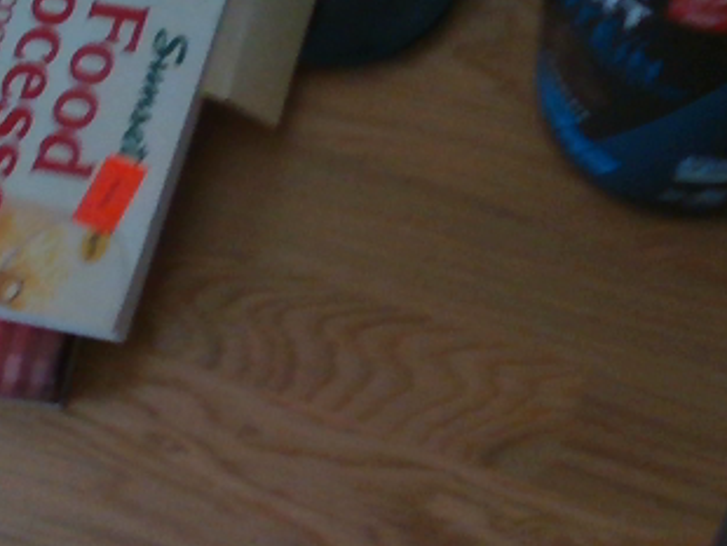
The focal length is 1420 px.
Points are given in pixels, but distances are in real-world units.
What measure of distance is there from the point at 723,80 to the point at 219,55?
0.206m

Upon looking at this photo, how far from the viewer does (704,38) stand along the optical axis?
0.439m

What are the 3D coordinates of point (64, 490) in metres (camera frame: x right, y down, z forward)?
(-0.115, 0.084, 0.548)

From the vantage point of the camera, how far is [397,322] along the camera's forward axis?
561 mm

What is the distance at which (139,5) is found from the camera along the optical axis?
0.577 meters

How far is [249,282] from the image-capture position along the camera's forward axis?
57.1cm

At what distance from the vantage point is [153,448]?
551mm

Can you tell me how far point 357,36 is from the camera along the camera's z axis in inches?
23.34

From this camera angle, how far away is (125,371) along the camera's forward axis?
56.1cm

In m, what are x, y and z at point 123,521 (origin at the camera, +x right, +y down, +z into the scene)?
(-0.091, 0.094, 0.543)

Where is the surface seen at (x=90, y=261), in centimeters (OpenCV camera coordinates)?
(-10.5, -0.4, 54.1)

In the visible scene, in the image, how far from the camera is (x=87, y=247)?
543mm

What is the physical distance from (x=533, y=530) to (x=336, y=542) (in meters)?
0.073

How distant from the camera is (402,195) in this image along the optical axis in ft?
1.898

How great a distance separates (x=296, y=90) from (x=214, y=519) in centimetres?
18.2

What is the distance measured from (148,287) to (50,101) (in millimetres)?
85

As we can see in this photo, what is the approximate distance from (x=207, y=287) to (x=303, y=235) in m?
0.044
